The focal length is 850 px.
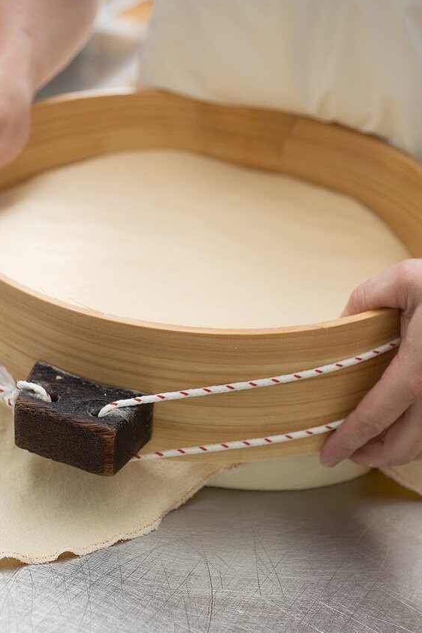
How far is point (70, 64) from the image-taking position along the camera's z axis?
1.87 meters

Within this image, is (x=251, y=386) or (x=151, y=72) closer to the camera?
(x=251, y=386)

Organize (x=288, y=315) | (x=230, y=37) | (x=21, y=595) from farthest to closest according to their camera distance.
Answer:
(x=230, y=37) → (x=288, y=315) → (x=21, y=595)

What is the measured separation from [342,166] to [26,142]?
0.43m

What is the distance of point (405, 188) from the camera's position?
1092mm

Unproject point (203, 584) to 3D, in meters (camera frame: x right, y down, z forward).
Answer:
(-0.01, 0.24, 0.76)

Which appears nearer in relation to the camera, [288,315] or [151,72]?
[288,315]

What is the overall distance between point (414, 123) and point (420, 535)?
20.2 inches

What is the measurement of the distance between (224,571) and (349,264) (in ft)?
1.39

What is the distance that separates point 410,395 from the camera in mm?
770

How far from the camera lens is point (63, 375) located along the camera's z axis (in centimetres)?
76

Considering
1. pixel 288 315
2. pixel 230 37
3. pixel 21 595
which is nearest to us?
pixel 21 595

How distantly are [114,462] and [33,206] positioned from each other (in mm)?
456

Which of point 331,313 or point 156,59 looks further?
point 156,59

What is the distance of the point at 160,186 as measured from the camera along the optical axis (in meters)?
1.16

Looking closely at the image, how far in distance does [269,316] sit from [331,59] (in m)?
0.37

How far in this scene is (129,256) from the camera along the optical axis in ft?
3.26

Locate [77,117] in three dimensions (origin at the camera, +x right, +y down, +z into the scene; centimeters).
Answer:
(-18, -27, 117)

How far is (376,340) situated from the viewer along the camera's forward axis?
0.78 m

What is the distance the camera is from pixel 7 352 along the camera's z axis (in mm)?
802

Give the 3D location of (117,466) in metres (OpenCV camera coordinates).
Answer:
(-0.08, 0.13, 0.73)

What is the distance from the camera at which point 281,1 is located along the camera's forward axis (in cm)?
107

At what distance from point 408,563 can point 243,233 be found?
18.1 inches
